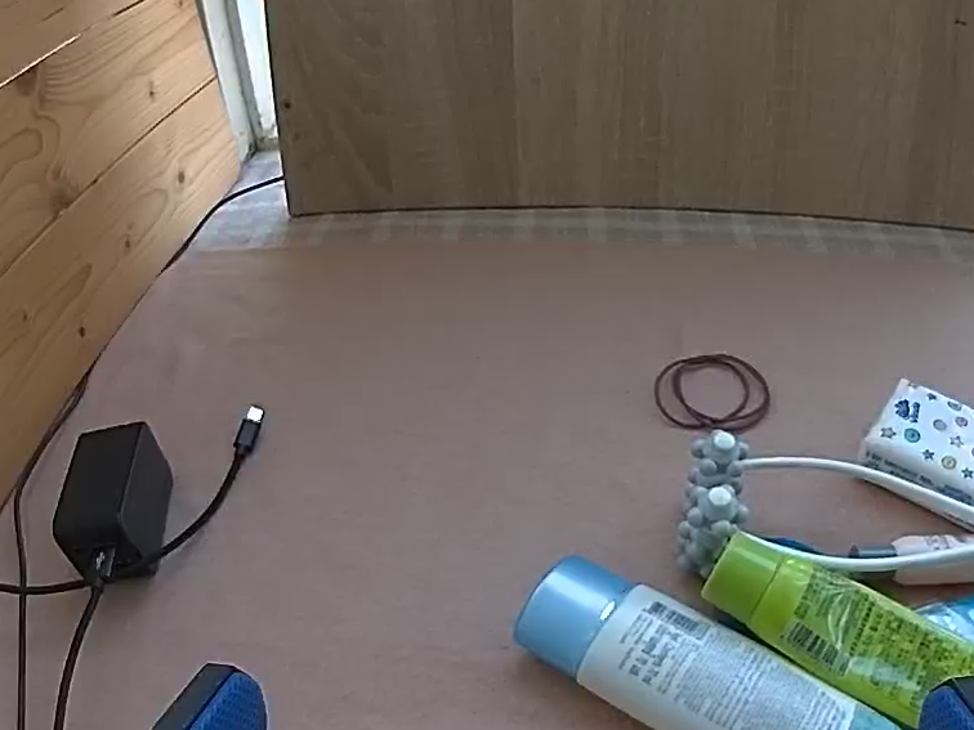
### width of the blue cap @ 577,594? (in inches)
1.1 inches.

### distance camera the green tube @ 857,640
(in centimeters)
26.8 centimeters.

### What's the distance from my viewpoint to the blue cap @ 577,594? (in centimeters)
27.7 centimeters.

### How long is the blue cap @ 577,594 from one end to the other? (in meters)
0.040 meters.

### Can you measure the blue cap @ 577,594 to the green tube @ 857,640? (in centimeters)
10.2 centimeters.

